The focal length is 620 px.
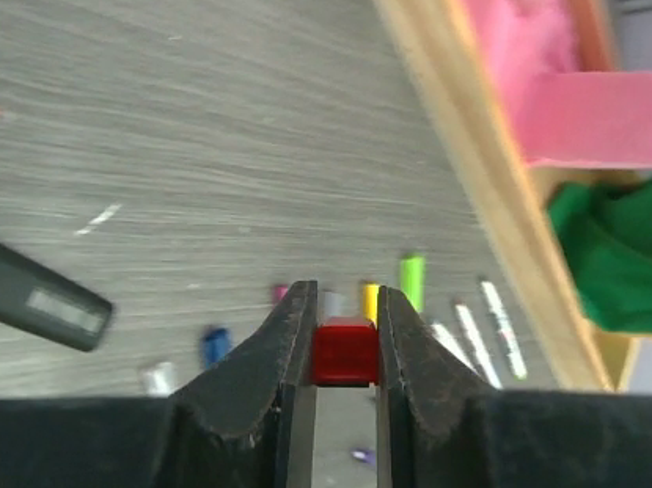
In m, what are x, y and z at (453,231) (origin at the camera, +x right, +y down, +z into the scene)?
(0.104, -0.010, 0.497)

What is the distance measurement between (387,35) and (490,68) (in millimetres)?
100

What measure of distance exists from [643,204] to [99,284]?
1.894 ft

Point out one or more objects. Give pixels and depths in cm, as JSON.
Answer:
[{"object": "small red pen cap", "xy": [346, 353], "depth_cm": 12.4}]

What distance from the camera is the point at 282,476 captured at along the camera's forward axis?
0.233 ft

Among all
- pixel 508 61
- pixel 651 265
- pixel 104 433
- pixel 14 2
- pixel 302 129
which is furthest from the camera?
pixel 651 265

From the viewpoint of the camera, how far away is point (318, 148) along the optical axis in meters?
0.376

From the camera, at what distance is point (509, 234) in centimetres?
52.3

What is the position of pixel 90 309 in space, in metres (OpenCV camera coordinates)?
(-0.099, 0.028, 0.264)

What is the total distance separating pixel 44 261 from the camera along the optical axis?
0.261 m

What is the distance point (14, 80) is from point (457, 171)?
338 mm

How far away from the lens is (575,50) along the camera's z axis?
22.84 inches

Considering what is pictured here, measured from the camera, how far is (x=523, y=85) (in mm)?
503

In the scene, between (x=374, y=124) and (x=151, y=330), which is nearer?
(x=151, y=330)

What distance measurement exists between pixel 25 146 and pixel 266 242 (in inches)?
5.41

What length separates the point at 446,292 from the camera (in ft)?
1.630

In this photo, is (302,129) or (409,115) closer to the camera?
(302,129)

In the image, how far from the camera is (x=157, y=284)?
11.86 inches
